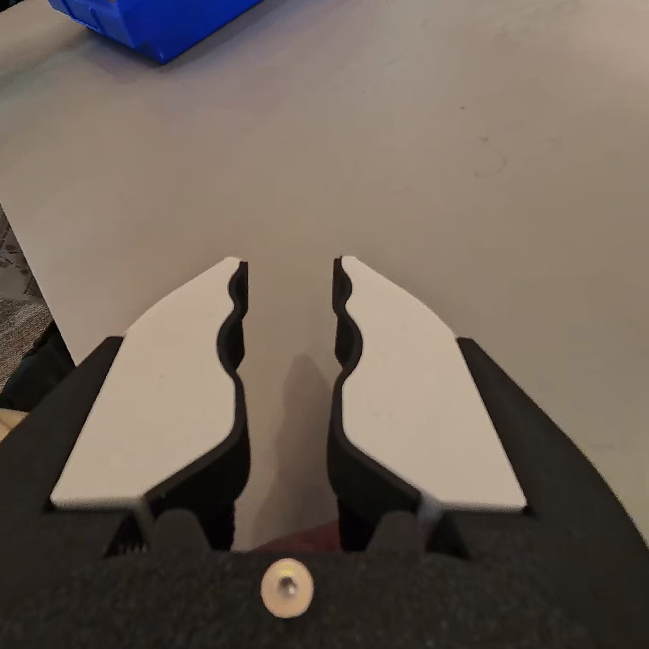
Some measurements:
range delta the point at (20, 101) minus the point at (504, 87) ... 4.6 inches
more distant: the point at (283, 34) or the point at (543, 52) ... the point at (283, 34)
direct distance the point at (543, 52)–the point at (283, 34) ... 8.1 inches
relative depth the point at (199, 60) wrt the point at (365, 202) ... 4.6 inches
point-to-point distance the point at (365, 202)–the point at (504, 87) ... 4.7 inches
